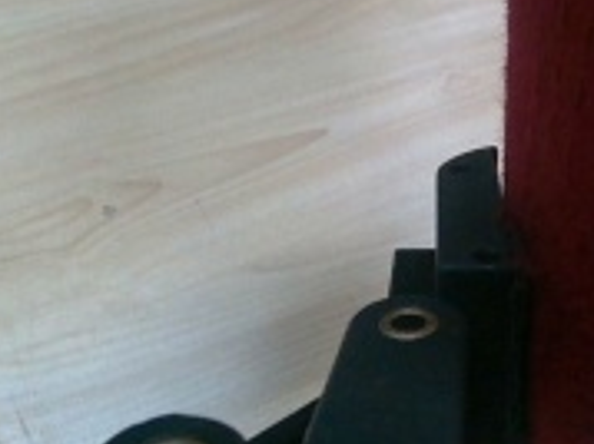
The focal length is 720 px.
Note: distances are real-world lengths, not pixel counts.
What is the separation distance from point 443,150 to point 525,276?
0.794 feet

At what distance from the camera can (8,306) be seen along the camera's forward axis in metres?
0.266

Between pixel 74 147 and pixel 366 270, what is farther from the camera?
pixel 74 147

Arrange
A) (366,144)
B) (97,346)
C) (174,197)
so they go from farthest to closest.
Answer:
(366,144) > (174,197) > (97,346)

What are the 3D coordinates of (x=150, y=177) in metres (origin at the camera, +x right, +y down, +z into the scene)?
(-0.055, -0.018, 0.299)

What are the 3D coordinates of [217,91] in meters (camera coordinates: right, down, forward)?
(-0.033, -0.058, 0.327)

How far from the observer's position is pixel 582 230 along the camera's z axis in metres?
0.065

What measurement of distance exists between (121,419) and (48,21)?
191 millimetres

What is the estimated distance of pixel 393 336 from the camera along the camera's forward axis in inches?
2.83

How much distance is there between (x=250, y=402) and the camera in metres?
0.248

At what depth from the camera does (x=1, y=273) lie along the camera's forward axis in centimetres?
27.3

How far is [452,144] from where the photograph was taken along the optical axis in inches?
12.44

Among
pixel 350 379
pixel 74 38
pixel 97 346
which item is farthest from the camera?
pixel 74 38

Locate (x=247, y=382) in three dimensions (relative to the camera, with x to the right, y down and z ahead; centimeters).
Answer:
(-1.5, 5.3, 25.2)

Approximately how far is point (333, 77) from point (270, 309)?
123 mm

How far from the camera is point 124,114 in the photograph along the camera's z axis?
317 millimetres

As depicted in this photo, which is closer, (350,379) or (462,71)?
(350,379)

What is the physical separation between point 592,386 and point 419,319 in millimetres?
19

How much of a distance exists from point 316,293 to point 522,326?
0.632 feet

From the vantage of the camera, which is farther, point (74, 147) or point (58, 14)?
point (58, 14)

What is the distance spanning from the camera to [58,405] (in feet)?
0.809

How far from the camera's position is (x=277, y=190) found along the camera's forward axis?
0.298 metres
